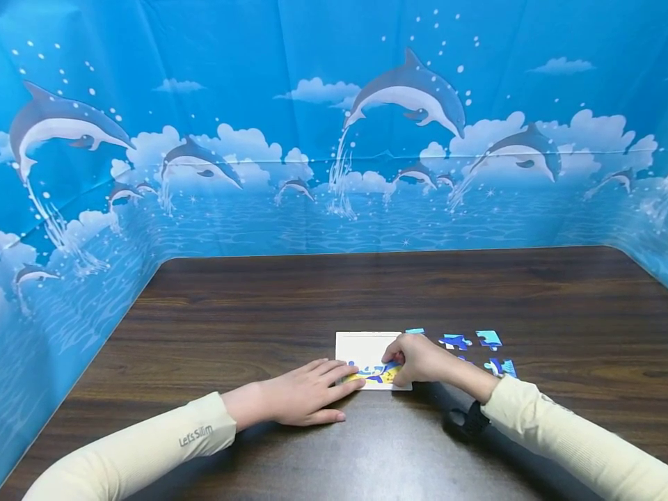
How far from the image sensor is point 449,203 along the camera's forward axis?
2.154ft

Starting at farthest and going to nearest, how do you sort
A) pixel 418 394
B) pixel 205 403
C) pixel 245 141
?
pixel 245 141 → pixel 418 394 → pixel 205 403

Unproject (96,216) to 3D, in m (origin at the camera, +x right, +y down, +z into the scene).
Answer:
(-0.426, -0.067, 0.568)

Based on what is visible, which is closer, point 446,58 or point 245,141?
point 446,58

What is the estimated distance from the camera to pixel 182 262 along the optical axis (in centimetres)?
77.2

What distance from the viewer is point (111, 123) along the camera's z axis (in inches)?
21.88

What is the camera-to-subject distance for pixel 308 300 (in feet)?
2.072

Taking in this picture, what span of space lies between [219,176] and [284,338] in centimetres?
36.5

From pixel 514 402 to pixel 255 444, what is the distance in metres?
0.317

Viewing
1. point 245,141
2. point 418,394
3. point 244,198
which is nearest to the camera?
point 418,394

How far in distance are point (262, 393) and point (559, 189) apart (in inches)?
25.33

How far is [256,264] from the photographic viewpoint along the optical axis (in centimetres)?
75.5

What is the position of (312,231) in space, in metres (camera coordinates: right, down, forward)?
(-0.047, -0.047, 0.712)

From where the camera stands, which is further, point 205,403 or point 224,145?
point 224,145

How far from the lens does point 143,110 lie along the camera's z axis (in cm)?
55.3

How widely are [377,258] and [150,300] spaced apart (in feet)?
1.614

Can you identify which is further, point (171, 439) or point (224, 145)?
point (224, 145)

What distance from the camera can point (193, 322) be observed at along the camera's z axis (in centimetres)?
60.0

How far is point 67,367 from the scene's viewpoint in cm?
50.9

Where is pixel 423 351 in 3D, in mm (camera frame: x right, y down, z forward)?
(112, 141, 421)

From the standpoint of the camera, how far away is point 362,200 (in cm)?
66.1

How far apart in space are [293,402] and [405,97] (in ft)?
1.722

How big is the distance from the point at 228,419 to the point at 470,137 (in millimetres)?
581
